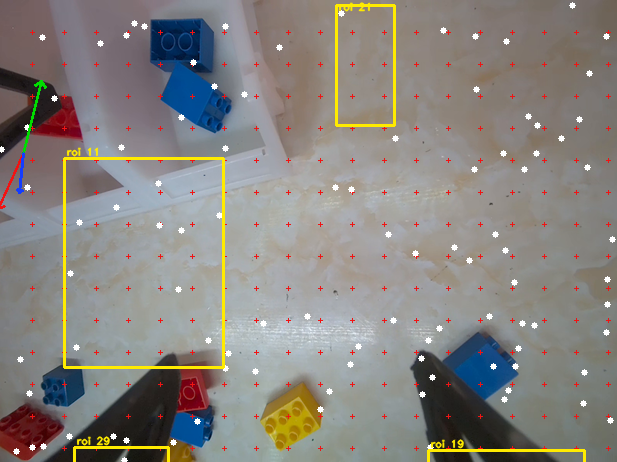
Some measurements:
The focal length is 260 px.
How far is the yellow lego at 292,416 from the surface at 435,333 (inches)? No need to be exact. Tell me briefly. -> 6 in or so.
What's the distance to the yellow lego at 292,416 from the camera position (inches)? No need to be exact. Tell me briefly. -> About 9 in from the camera.
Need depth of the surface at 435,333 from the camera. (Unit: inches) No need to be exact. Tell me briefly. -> Maybe 9 in.
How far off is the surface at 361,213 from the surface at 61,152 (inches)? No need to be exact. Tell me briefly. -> Just about 12 in.
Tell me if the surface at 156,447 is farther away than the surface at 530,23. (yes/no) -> No
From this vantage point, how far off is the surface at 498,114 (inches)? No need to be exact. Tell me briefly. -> Around 8 in.
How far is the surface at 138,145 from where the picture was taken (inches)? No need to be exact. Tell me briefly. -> 8 in from the camera.
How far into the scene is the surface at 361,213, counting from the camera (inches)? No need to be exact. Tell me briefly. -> The surface at 361,213 sits about 9 in away.
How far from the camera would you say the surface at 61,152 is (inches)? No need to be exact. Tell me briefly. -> Looks like 10 in.
